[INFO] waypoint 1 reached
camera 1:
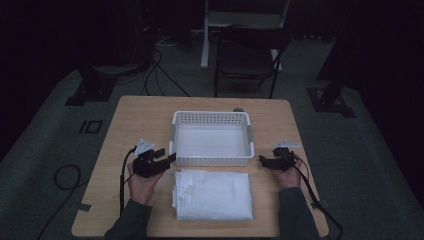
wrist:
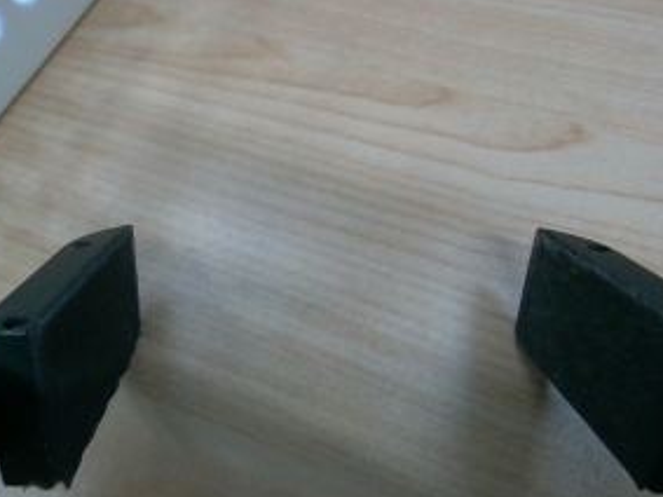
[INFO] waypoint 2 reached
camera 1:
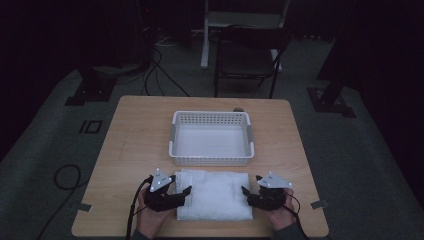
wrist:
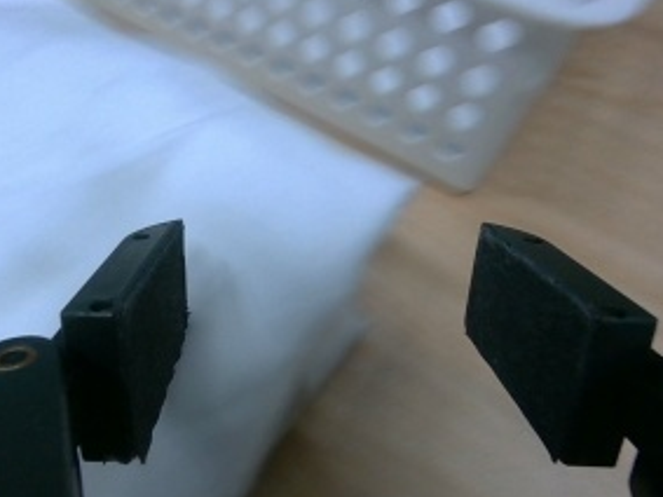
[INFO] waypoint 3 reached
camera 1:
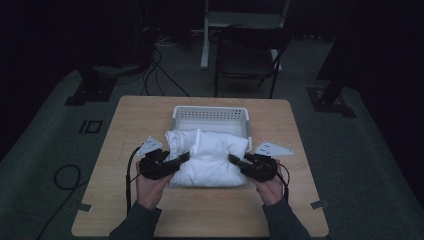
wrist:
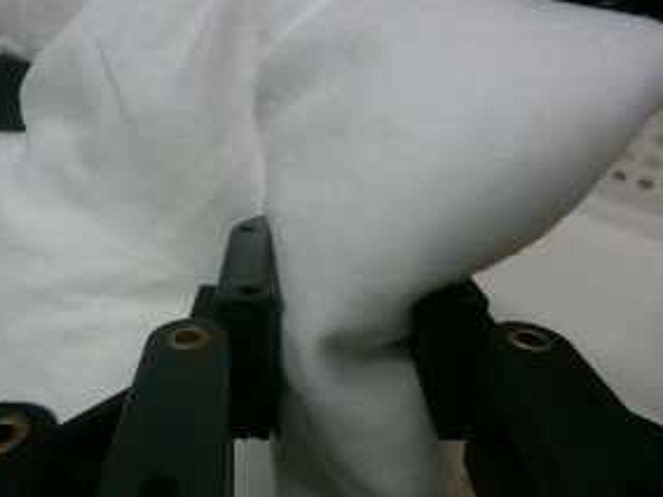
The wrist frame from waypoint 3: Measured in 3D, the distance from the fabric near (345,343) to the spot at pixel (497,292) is 254 millimeters.
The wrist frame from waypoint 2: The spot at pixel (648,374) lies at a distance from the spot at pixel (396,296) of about 112 millimeters.
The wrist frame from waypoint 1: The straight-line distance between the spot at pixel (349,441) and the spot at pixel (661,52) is 143 millimeters.
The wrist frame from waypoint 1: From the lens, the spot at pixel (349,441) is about 114 millimeters away.
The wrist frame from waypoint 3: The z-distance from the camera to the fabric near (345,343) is 81 millimeters.
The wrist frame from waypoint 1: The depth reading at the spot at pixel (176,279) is 126 millimeters.
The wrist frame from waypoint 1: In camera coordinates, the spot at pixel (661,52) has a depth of 157 millimeters.
